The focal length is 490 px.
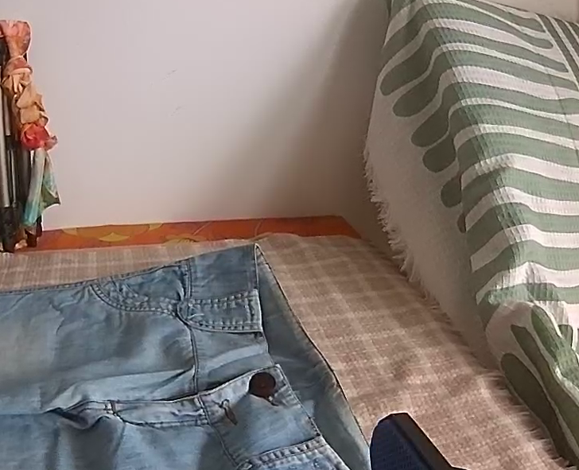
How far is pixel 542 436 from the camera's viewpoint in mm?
415

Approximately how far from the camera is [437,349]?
20.75 inches

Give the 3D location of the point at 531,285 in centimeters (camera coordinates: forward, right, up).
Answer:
(53.5, 29.4, -5.3)

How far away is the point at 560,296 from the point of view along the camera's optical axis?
55.0 cm

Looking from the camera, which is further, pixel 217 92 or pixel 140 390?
pixel 217 92

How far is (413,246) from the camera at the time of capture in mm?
653

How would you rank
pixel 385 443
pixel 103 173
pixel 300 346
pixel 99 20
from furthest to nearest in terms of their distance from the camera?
1. pixel 103 173
2. pixel 99 20
3. pixel 300 346
4. pixel 385 443

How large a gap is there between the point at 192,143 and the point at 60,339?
14.37 inches

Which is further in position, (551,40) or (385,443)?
(551,40)

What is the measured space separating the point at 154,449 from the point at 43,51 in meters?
0.534

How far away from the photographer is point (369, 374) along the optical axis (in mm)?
477

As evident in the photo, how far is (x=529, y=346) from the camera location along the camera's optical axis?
48.6 cm

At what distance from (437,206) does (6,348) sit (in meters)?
0.545

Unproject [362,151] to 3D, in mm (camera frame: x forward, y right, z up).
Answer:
(816, 125, 139)

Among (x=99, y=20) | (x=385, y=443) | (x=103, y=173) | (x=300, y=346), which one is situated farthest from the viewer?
(x=103, y=173)

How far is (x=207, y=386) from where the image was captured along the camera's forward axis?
0.414 metres

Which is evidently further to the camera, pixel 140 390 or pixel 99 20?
pixel 99 20

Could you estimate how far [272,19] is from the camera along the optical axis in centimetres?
67.2

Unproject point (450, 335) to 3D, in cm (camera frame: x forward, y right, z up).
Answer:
(55.3, 19.4, -11.3)

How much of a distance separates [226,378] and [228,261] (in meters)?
0.172

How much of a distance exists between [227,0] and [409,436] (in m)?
0.666

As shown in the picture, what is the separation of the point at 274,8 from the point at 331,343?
1.541ft

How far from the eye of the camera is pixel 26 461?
313 millimetres
